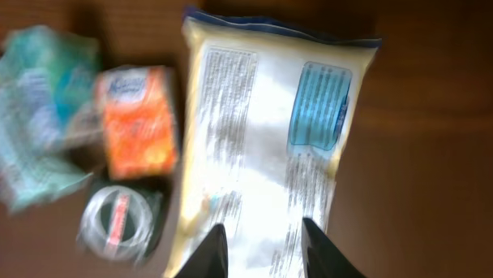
> how far is the orange packet at <133, 89> off the gripper centerline, left or right? Use a full sentence.
Compared with the fingertips, the orange packet at <133, 89> sits off to the side by 8.9 centimeters left.
> Tell me whether the jaws would still fall short of the orange packet at <133, 89> once pushed 7 centimeters along their axis. Return a boolean.
True
> Find the gripper displacement, left-right and up-down in the camera view, that aligns it with the green packet at <50, 59>. Use a full sentence.
To point right at the green packet at <50, 59>, I need to shift 13.3 centimeters left and 5.1 centimeters up.
> From the wrist camera's point of view, how high or low is the orange packet at <133, 89> relative to the gripper's aim? Use a full sentence.
In the tool frame, the up-or-down offset from the tool line to the orange packet at <133, 89> is 3.0 centimeters up.
> How far away does the green packet at <50, 59> sit from the point where this was shot? Use a full sentence.
The z-distance from the camera to the green packet at <50, 59> is 16.8 centimeters.
